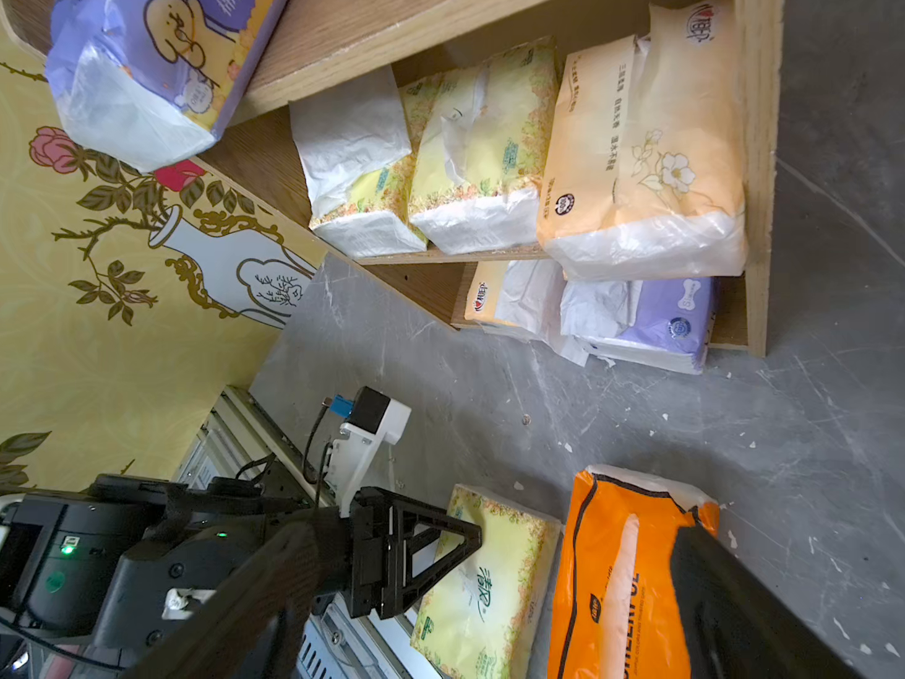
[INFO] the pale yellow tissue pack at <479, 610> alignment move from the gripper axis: 0.7 centimeters to the left and 25.1 centimeters down
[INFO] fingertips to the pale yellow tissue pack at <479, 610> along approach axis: 13.0 centimeters
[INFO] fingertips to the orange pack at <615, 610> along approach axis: 9.3 centimeters
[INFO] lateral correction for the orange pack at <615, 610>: right
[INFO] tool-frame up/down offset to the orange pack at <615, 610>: 18.5 centimeters down
